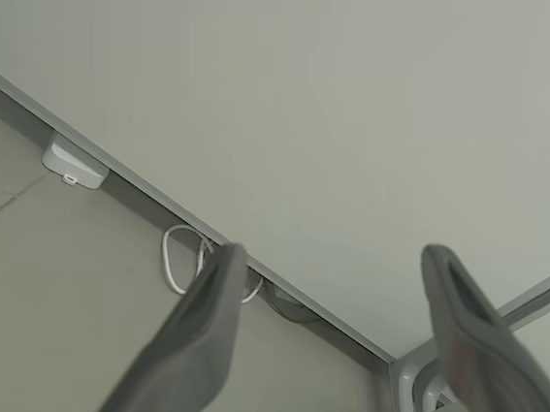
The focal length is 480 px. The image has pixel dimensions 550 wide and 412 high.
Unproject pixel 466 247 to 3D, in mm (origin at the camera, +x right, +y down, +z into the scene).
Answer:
(323, 69, 765)

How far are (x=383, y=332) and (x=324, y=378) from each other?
0.467ft

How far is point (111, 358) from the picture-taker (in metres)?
0.650

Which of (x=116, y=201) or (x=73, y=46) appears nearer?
(x=73, y=46)

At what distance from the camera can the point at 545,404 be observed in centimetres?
5.7

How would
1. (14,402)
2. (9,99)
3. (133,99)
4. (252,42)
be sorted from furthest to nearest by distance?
1. (9,99)
2. (133,99)
3. (252,42)
4. (14,402)

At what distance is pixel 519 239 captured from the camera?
0.742m

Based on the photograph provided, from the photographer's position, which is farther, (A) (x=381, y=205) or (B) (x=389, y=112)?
(A) (x=381, y=205)

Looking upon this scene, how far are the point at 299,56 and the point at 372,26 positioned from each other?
0.342 ft

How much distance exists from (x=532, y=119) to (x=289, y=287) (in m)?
0.491

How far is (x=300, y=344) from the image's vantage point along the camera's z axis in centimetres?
89.8

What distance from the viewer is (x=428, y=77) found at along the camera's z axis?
635mm

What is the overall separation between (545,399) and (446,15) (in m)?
0.625

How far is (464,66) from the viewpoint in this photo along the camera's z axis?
618mm

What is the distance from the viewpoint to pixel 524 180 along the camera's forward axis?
0.687 m

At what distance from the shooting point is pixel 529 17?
0.572 meters

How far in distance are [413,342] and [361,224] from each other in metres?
0.302

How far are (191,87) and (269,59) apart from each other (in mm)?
120

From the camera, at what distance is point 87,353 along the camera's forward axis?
24.99 inches

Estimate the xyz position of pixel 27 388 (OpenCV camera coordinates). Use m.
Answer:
(-0.272, 0.203, 0.563)

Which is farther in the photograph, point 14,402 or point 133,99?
point 133,99

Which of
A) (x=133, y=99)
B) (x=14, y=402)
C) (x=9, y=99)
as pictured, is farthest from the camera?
(x=9, y=99)

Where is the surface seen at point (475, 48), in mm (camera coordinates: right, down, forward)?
(266, -211, 605)
